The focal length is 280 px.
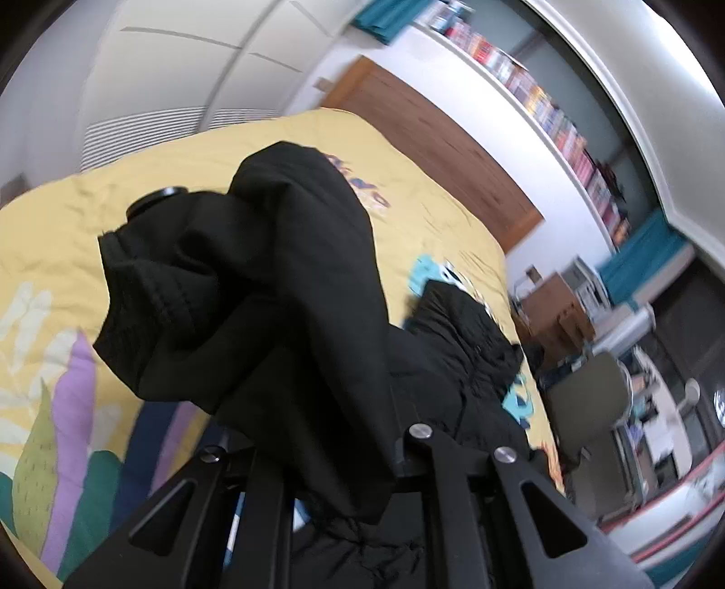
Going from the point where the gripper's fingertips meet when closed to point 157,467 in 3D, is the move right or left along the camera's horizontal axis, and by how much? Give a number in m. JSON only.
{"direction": "left", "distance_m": 0.172}

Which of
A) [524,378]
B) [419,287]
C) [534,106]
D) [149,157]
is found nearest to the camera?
[149,157]

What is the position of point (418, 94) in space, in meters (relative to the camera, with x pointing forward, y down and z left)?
(1.265, -1.246, -0.360)

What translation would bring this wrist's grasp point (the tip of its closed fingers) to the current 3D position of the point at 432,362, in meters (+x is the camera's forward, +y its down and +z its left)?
(0.276, 0.051, -0.114)

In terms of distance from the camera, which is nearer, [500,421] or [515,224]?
[500,421]

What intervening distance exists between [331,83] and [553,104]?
1.466 metres

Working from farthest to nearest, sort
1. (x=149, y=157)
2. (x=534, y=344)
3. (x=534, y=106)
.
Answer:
(x=534, y=344) → (x=534, y=106) → (x=149, y=157)

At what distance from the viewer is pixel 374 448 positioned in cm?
6.6

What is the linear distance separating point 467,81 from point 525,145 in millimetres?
549

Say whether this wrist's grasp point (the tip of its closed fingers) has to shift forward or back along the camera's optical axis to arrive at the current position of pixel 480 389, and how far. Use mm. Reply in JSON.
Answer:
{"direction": "forward", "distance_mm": 347}

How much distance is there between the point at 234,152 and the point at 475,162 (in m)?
1.455

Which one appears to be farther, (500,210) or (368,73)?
(500,210)

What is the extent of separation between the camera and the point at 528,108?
1189mm

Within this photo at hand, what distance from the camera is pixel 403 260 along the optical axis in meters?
0.730

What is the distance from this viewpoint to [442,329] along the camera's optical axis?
0.499m

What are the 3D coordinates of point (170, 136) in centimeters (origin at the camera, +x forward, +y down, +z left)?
(77.5, -68.3, 75.3)

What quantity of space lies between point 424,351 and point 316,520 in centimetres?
28.9

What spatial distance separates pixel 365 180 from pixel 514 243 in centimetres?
127.9

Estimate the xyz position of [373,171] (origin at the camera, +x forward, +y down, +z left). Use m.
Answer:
(1.128, -0.593, -0.070)

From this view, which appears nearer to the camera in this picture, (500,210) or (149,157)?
(149,157)

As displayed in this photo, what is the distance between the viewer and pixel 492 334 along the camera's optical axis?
62.5 centimetres

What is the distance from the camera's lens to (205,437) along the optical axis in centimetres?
21.1

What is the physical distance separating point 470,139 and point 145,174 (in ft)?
5.484

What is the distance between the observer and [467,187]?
1.545 metres

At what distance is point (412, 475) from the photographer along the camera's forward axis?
0.065 m

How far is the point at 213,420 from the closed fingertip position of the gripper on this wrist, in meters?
0.185

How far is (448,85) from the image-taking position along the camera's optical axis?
122.3cm
